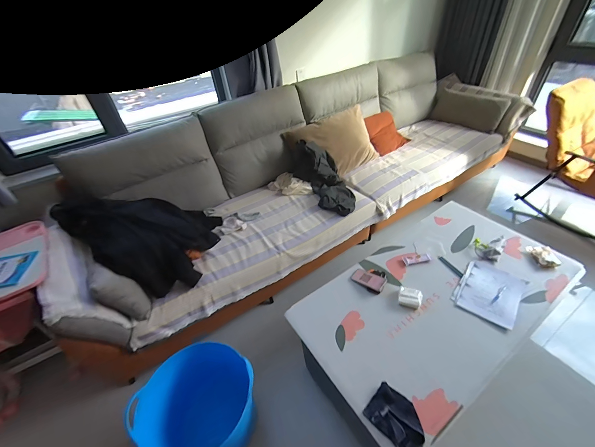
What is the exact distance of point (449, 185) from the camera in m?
2.151

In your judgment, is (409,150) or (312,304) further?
(409,150)

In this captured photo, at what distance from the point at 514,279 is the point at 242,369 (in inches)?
50.68

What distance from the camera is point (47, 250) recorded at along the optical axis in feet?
4.203

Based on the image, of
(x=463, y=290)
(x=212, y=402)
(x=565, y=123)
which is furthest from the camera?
(x=565, y=123)

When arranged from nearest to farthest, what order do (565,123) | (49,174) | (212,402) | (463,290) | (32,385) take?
(212,402) < (463,290) < (32,385) < (49,174) < (565,123)

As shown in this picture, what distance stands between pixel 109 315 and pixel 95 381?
90.2 cm

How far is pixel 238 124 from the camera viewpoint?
5.755 feet

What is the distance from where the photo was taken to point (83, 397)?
5.347 feet

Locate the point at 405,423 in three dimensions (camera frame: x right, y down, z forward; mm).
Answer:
(357, 660, 904)

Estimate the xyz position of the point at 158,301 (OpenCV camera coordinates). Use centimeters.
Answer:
(-65.8, 36.7, 128.7)

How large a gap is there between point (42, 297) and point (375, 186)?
181.1 cm

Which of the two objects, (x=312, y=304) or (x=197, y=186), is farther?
(x=197, y=186)

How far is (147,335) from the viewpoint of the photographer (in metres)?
1.252

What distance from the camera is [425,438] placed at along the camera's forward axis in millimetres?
892

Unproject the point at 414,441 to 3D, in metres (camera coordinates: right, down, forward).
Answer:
(0.379, 0.701, 0.881)

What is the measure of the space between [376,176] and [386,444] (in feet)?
4.960

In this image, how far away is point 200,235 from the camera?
4.967ft

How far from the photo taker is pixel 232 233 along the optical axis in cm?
163.7

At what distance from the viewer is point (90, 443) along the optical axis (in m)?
1.564

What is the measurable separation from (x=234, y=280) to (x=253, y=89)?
128.3cm

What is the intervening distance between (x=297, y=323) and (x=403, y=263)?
0.634m

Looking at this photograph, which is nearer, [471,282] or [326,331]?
[326,331]
